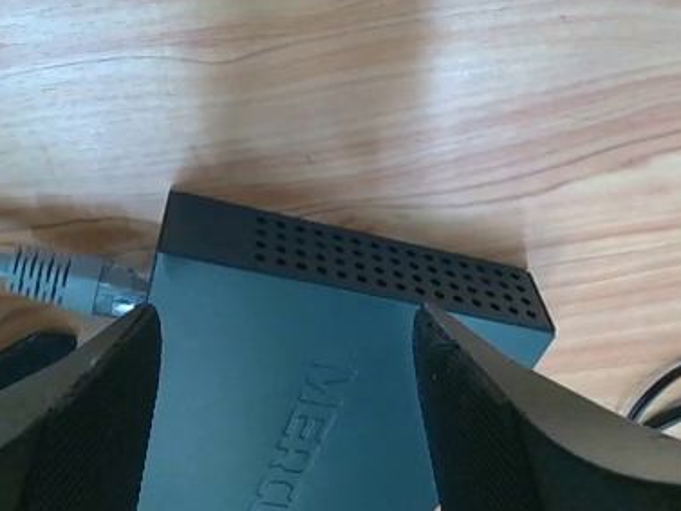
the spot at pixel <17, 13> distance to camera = 0.142 meters
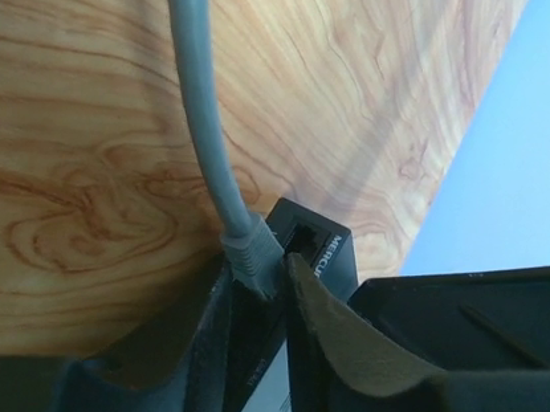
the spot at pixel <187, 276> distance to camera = 0.137 meters
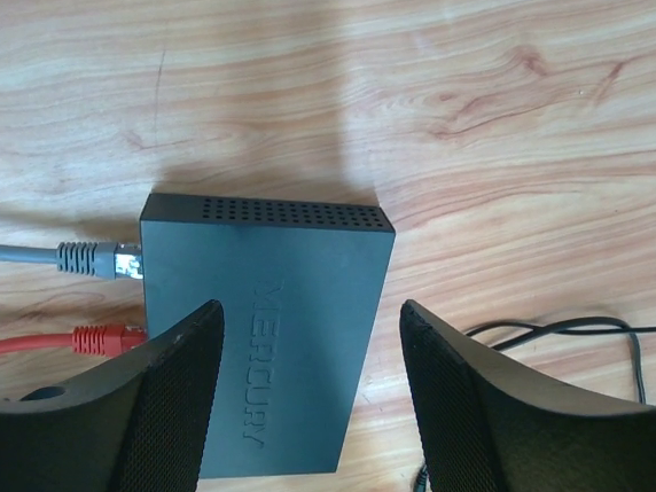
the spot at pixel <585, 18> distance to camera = 0.175 meters
